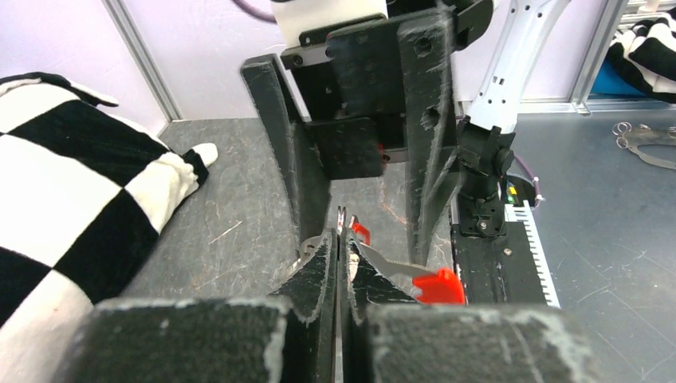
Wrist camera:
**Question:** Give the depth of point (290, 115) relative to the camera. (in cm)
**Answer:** 19.1 cm or so.

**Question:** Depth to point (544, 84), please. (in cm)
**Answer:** 76.5 cm, roughly.

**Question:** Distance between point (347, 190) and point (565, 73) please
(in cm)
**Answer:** 54.4 cm

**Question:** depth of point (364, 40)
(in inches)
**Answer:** Approximately 6.6 in.

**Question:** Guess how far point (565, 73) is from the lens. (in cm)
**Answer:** 74.1 cm.

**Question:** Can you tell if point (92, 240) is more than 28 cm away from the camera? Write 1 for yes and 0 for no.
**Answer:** 1

